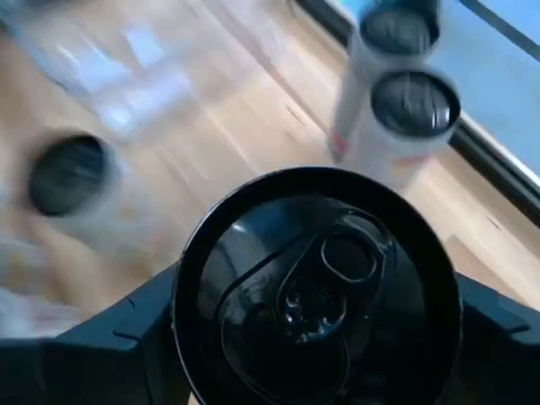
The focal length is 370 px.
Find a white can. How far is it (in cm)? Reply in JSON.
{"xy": [87, 196], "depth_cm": 20.2}
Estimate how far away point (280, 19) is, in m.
0.461
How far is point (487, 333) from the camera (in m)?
0.064
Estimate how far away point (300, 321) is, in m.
0.072
